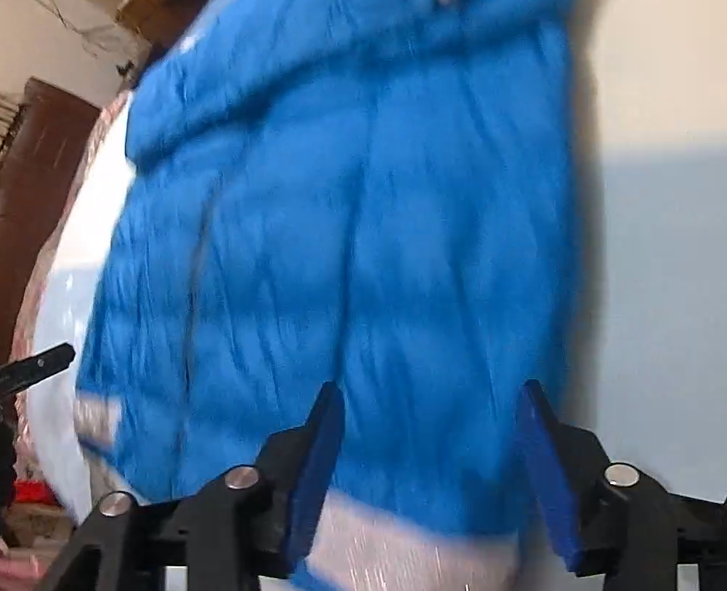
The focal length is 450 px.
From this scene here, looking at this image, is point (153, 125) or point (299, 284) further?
point (153, 125)

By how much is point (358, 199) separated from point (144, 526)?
187mm

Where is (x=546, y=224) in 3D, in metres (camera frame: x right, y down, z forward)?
(0.075, -0.029, 0.171)

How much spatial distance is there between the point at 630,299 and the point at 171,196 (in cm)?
36.0

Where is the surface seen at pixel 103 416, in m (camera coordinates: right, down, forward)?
(-0.244, 0.112, 0.352)

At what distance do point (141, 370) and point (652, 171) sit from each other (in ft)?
1.199

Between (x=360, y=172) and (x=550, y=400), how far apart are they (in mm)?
150

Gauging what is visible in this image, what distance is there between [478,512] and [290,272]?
153 millimetres

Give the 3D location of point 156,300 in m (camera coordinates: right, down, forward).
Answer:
(-0.168, 0.006, 0.332)

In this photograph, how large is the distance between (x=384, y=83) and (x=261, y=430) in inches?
8.41

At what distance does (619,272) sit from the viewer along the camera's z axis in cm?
15.7

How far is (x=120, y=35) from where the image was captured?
2.308 m

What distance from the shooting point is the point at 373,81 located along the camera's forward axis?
0.845 feet

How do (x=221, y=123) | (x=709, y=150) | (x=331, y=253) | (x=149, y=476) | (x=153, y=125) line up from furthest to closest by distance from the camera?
(x=153, y=125)
(x=221, y=123)
(x=149, y=476)
(x=331, y=253)
(x=709, y=150)

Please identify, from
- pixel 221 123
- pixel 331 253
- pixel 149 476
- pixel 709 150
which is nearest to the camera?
pixel 709 150

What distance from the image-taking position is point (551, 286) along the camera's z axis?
164 millimetres

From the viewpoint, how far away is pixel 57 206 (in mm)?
2035

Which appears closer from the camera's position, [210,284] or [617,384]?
[617,384]

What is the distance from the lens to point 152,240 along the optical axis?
0.365 metres

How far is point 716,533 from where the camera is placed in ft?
0.178

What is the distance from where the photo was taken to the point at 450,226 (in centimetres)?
19.4

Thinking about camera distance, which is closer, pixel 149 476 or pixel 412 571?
pixel 412 571

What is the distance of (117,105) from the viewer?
6.683 ft
